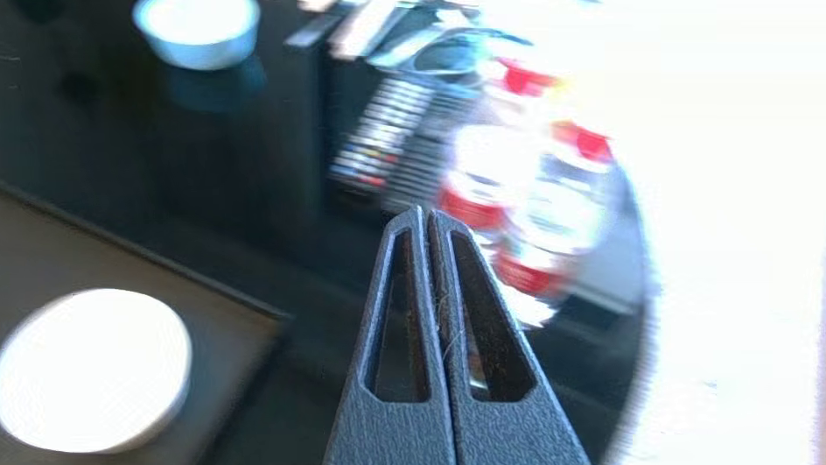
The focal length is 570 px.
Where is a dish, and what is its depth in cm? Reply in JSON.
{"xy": [91, 368], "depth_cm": 40.7}
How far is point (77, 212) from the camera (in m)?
0.545
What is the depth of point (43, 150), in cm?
59.1
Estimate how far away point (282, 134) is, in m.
0.620
